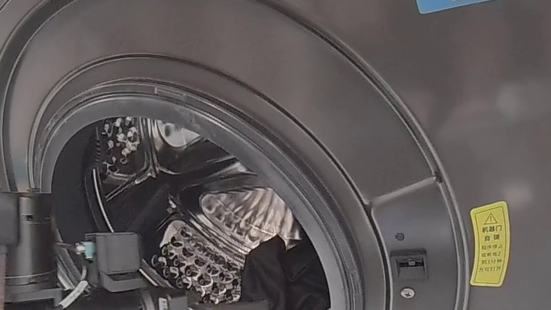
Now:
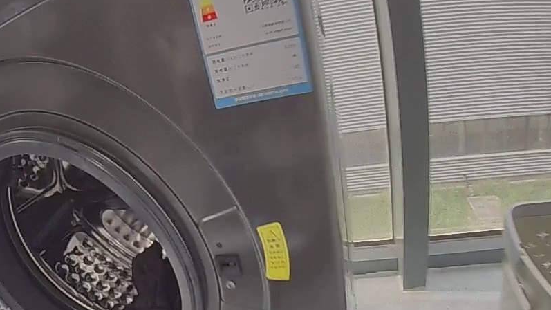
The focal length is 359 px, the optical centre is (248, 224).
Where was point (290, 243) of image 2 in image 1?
[512, 231]
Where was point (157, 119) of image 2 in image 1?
[315, 39]
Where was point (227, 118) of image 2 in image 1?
[434, 31]
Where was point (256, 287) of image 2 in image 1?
[447, 296]
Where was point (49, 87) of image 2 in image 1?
[140, 15]
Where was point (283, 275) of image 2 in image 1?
[496, 280]
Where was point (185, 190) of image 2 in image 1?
[355, 153]
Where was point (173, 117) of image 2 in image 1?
[345, 32]
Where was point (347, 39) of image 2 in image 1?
out of view
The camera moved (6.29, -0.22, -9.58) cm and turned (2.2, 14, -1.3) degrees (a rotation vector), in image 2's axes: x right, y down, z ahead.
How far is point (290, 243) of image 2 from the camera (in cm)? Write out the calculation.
Same point in image 1: (512, 231)
Lens distortion: too large to triangulate
Depth: about 28.8 cm
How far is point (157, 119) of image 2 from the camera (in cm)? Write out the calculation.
Same point in image 1: (315, 39)
Lens distortion: too large to triangulate
Depth: about 26.0 cm
